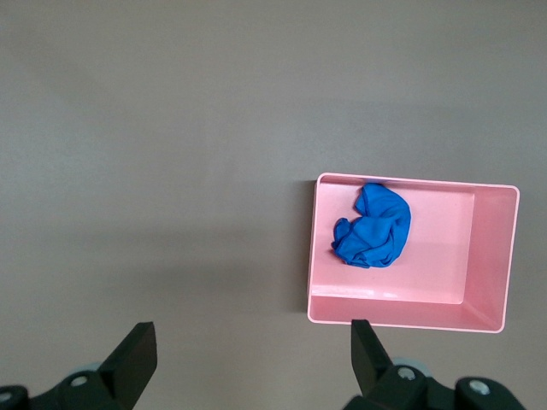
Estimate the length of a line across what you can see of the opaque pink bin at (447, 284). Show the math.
Physical size ≈ 33.0 cm
Edges: (311, 247), (510, 261)
Size in pixels = sqrt((510 - 311)^2 + (261 - 247)^2) = 199 px
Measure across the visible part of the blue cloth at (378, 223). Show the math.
Physical size ≈ 15.3 cm
Edges: (349, 264), (399, 196)
Size in pixels = sqrt((399 - 349)^2 + (264 - 196)^2) = 84 px
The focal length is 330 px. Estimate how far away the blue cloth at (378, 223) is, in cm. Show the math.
Depth = focal length * physical size / size in pixels = 330 * 15.3 / 84 = 60.1 cm
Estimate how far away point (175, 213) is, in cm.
62.2
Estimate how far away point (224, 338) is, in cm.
64.0
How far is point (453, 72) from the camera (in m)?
0.602
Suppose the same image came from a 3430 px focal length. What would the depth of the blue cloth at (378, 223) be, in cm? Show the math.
Depth = focal length * physical size / size in pixels = 3430 * 15.3 / 84 = 624.8 cm
